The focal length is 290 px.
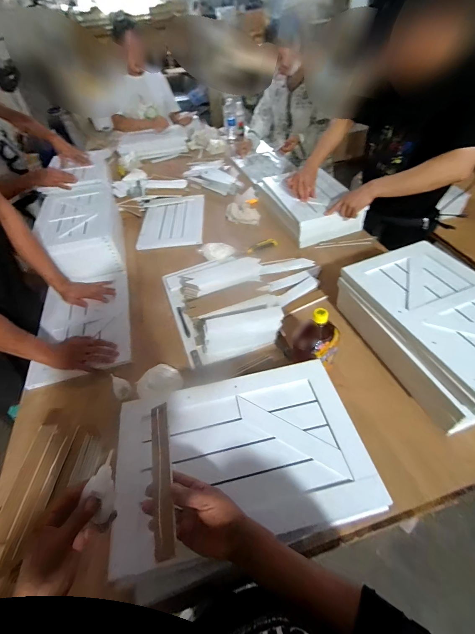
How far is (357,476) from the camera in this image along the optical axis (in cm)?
45.3

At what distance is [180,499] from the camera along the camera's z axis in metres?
0.370

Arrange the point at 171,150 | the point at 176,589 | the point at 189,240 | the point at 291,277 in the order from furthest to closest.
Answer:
the point at 171,150, the point at 189,240, the point at 291,277, the point at 176,589

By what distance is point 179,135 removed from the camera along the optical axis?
1.922 metres

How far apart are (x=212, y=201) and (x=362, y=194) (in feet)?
2.323

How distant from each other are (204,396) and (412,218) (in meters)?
1.098

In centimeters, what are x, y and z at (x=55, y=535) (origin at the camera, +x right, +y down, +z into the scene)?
(-21.0, 25.1, 32.9)

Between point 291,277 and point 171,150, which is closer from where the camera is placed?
point 291,277

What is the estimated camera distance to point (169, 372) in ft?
2.355

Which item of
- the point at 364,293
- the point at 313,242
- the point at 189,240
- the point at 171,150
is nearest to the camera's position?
the point at 364,293

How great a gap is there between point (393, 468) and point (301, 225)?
0.798m

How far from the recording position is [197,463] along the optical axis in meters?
0.489

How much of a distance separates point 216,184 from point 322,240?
2.503 ft

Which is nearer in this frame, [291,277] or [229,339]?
[229,339]

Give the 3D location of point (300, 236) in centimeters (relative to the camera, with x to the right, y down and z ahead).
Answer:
(23.8, -30.4, 107.5)

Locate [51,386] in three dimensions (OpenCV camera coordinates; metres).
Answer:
(-0.478, 0.180, 0.734)

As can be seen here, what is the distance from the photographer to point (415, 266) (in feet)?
2.472

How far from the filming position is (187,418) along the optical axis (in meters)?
0.539

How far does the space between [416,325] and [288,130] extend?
1527 mm

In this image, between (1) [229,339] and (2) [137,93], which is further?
(2) [137,93]

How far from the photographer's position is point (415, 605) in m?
1.042

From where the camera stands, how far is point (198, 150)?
1949 mm

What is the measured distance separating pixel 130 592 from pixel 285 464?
288mm
